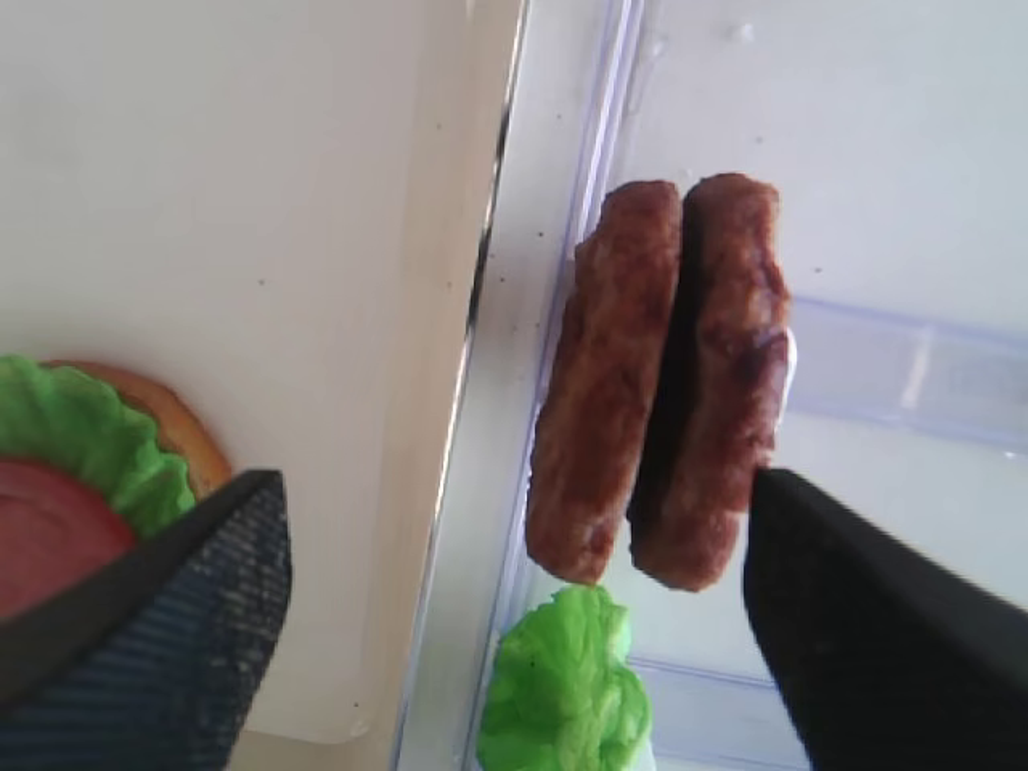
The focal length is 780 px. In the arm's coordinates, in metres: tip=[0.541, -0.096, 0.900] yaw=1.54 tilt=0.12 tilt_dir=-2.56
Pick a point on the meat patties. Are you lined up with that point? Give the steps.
Meat patties: pixel (612, 370)
Where the gripper would land: (540, 338)
Error right in the picture ≈ 0.015 m
Error up in the picture ≈ 0.017 m (as if seen from straight overhead; perspective puts the point's pixel below the landing spot)
Picture right, in the arm's axes = (cos(yaw), sin(yaw)) = (cos(1.54), sin(1.54)) = (0.031, 1.000)
Picture up, in the arm's axes = (-sin(yaw), cos(yaw)) = (-1.000, 0.031)
Move = error right × picture right + error up × picture up = 0.015 × (0.031, 1.000) + 0.017 × (-1.000, 0.031) = (-0.017, 0.016) m
Target = tip + move = (0.541, -0.096) + (-0.017, 0.016) = (0.524, -0.080) m
Distance to move = √((-0.017)² + 0.016²) = 0.023 m
Lined up (within 0.02 m)? 0.023 ≥ 0.02, so no
